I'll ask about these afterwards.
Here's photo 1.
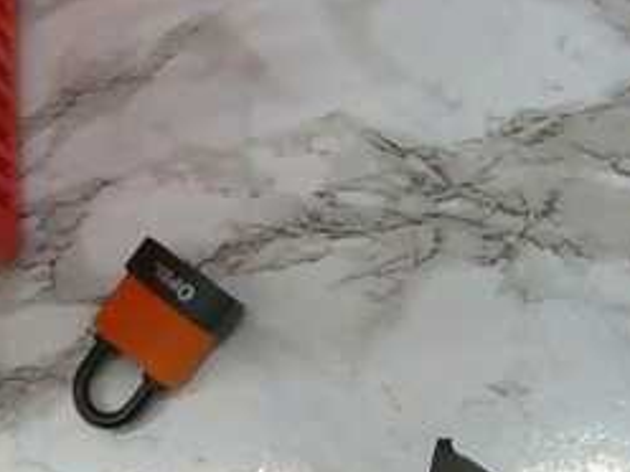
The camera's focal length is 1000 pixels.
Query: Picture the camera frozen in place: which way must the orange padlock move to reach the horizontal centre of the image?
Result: right
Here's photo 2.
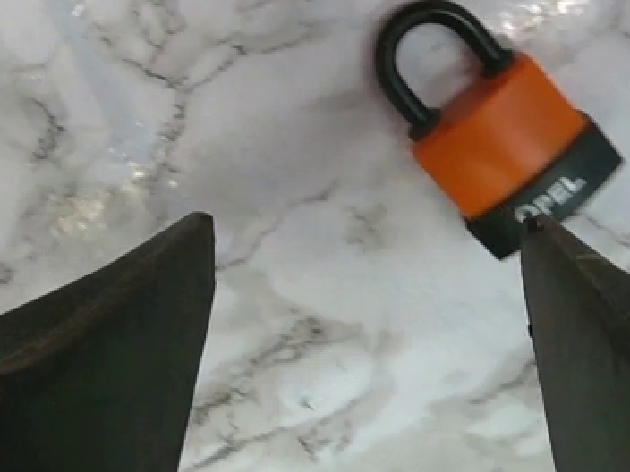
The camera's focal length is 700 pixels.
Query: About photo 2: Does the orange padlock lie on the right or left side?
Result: right
